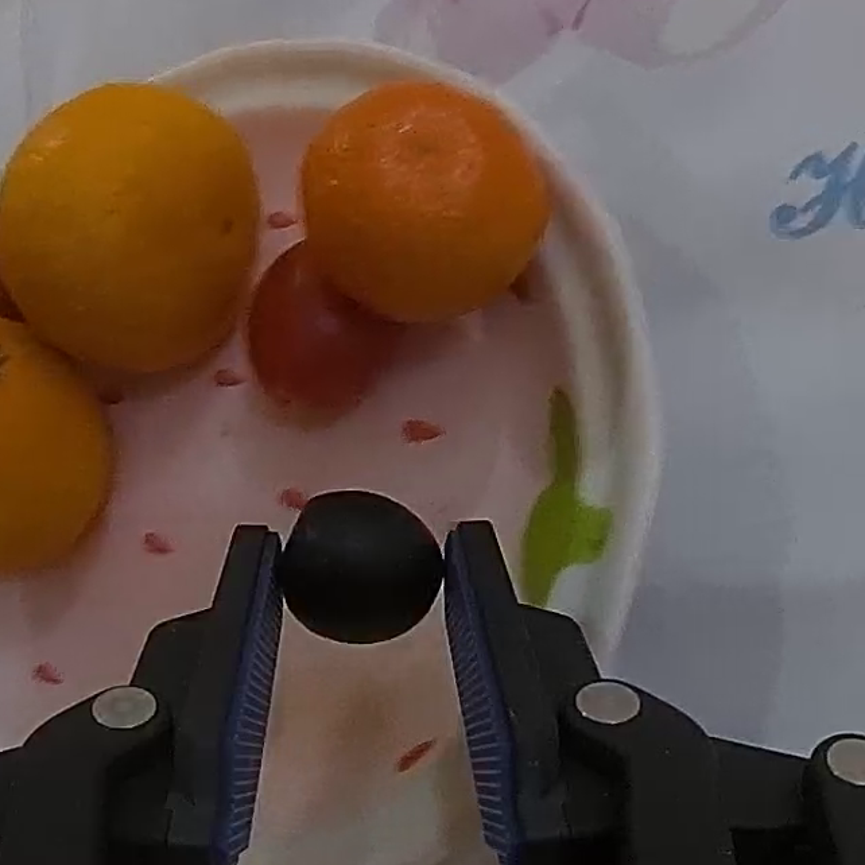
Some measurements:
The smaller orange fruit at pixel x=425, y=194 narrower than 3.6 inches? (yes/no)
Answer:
yes
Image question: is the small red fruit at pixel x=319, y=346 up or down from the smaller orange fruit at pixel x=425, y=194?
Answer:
down
